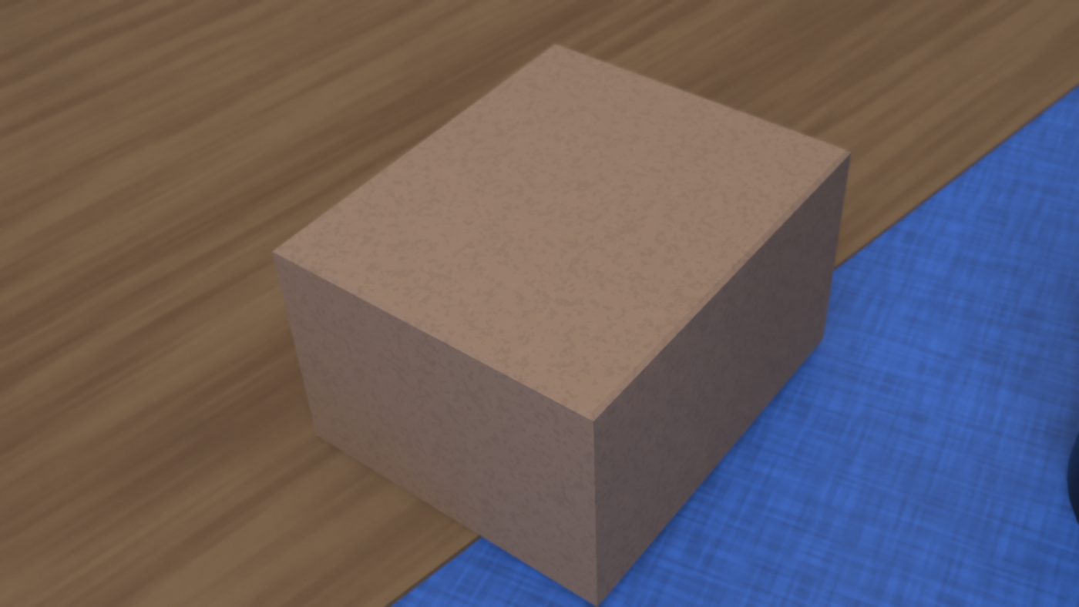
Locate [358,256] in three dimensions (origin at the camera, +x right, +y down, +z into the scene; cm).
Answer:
(-3.0, -0.8, 21.2)

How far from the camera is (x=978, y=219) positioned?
0.289 m

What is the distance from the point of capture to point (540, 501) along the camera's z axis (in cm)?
20.7

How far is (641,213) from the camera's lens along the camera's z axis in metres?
0.217

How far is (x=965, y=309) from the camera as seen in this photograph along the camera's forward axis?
26.8cm

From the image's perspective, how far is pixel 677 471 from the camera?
0.221m

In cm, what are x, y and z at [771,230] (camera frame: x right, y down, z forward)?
(3.9, -1.2, 21.3)

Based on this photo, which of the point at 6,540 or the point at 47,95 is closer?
the point at 6,540

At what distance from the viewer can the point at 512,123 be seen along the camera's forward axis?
238 millimetres

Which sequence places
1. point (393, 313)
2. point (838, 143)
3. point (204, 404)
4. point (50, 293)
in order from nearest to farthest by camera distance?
point (393, 313) < point (204, 404) < point (50, 293) < point (838, 143)

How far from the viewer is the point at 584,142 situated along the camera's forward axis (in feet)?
0.764

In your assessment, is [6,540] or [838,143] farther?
[838,143]

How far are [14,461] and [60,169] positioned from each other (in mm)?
97

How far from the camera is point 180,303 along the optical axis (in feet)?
0.912

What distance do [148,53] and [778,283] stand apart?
0.211 metres

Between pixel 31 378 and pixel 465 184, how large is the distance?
106 millimetres

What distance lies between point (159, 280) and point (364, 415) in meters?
0.081
